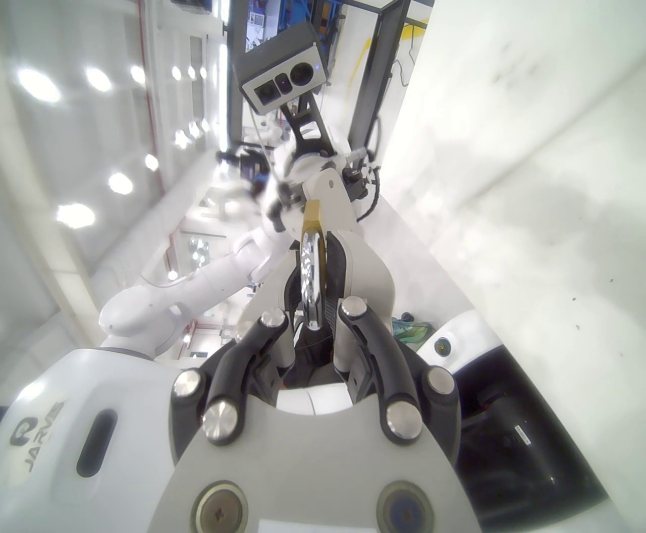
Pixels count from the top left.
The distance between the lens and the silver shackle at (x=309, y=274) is 10.4 centimeters.
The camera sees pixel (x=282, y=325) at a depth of 8.3 centimeters.
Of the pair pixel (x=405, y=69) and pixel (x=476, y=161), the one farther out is pixel (x=405, y=69).
